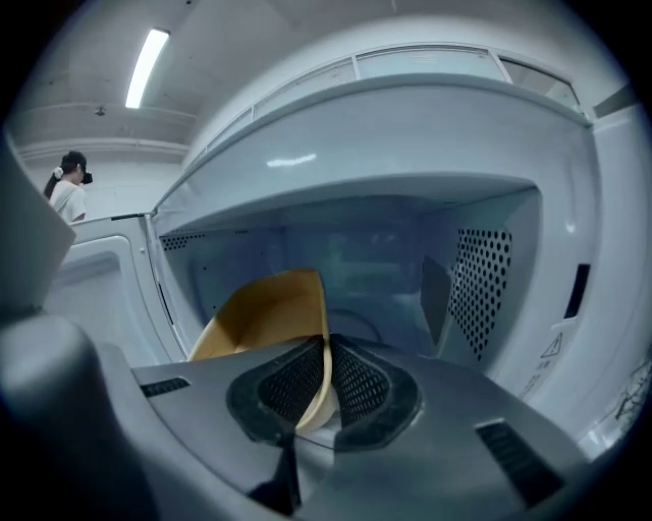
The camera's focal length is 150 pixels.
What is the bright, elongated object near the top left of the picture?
A ceiling light
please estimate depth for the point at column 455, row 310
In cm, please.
The depth is 9.4 cm.
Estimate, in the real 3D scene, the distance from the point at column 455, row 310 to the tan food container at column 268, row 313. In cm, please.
~19.2 cm
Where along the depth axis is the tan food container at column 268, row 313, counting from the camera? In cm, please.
The camera is 17.7 cm from the tan food container at column 268, row 313.
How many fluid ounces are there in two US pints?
32 fluid ounces
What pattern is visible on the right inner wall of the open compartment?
It has a cluster of small, dark, round holes.
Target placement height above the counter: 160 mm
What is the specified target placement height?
160 mm
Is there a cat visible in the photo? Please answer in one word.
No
